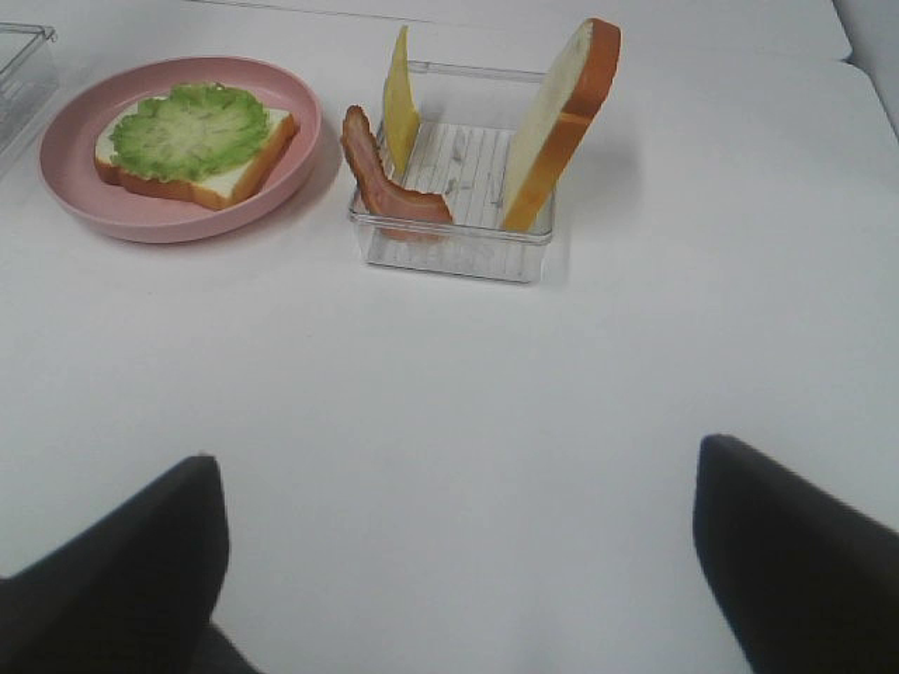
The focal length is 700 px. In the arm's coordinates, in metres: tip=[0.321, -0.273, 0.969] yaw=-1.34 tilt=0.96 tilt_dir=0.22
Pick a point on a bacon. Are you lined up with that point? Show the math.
Bacon: pixel (388, 200)
Where the gripper would land, going straight down: below the picture
Offset right in the picture: about -0.030 m
Offset up in the picture: about 0.282 m
Picture right, in the arm's axes = (cos(yaw), sin(yaw)) = (cos(-1.34), sin(-1.34)) = (0.229, -0.973)
Picture up, in the arm's axes = (-sin(yaw), cos(yaw)) = (0.973, 0.229)
Move = offset right * picture right + offset up * picture up = -0.030 * (0.229, -0.973) + 0.282 * (0.973, 0.229) = (0.268, 0.094) m
Target = tip + move = (0.321, -0.273) + (0.268, 0.094) = (0.589, -0.179) m
Distance to move = sqrt(0.268^2 + 0.094^2) = 0.284 m
Lined up (within 0.02 m)? 0.284 >= 0.02, so no
